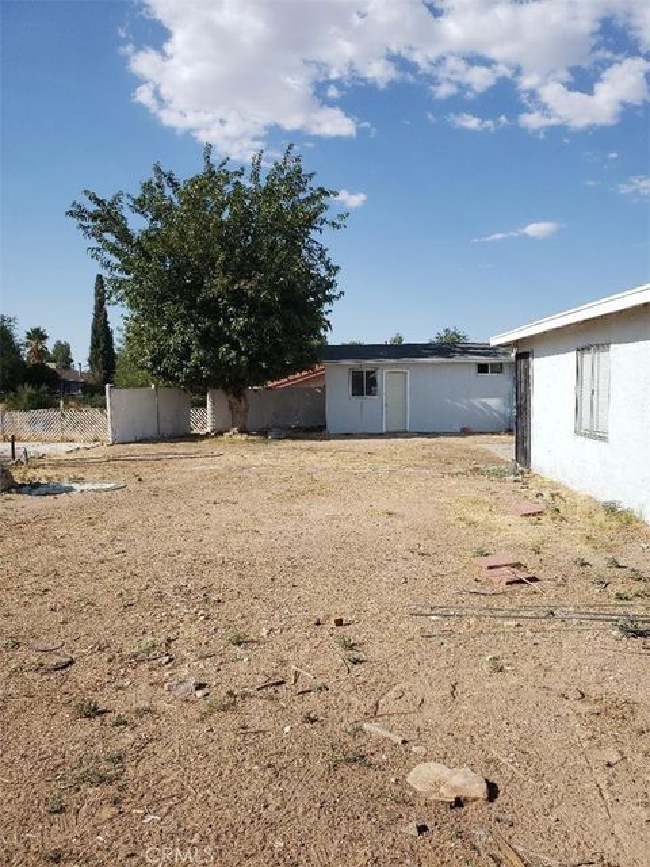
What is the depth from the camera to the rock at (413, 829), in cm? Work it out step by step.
Opposite edges: (401, 827), (428, 832)
Physical size across the view ≈ 10.6 cm
Size in the image = √((428 - 401)² + (832 - 827)²) = 27 px
Focal length ≈ 660 px
Depth = focal length × physical size / size in the image = 660 × 10.6 / 27 = 259.1 cm
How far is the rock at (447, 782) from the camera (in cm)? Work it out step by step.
Opposite edges: (407, 776), (488, 791)
Physical size across the view ≈ 34.8 cm
Size in the image = √((488 - 407)² + (791 - 776)²) = 82 px
Depth = focal length × physical size / size in the image = 660 × 34.8 / 82 = 280.1 cm
